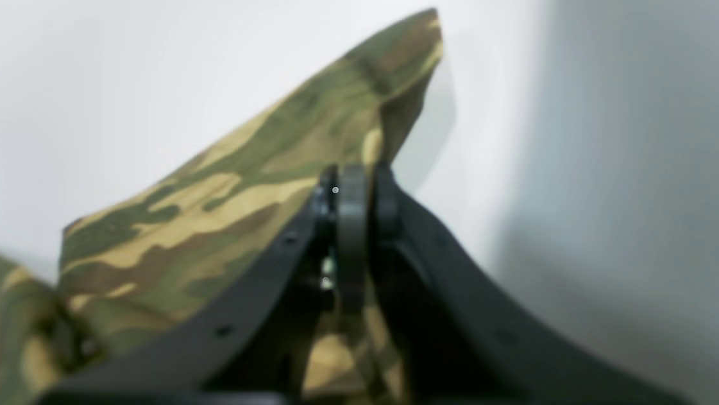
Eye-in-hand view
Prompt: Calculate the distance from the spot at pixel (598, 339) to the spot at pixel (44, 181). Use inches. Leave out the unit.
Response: 9.9

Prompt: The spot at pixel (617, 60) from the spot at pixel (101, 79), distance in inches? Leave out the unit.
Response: 9.3

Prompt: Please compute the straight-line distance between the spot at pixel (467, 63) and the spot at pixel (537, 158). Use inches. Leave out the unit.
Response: 1.7

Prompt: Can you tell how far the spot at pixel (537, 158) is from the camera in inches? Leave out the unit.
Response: 4.4

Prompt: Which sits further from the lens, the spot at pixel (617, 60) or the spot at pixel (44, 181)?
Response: spot at pixel (44, 181)

